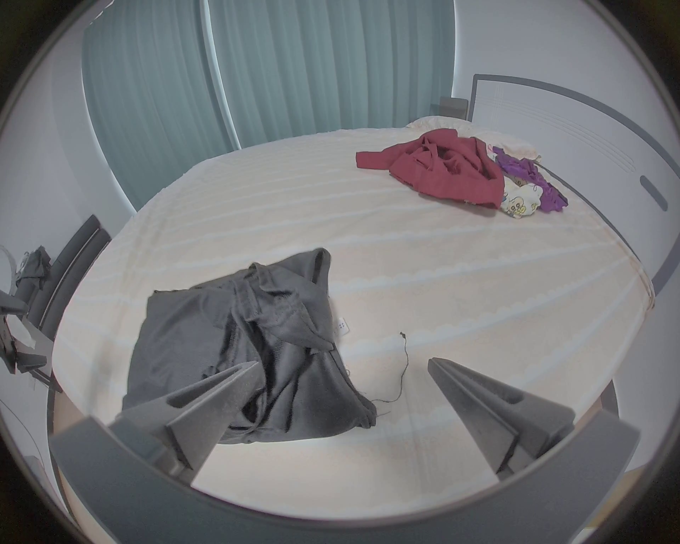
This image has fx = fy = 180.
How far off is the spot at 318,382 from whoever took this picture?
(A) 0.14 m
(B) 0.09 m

A

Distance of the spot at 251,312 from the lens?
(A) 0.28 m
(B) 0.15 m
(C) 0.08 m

B

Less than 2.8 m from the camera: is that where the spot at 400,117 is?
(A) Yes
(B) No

A

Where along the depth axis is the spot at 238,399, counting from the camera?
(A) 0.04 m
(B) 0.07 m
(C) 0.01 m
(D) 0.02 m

B

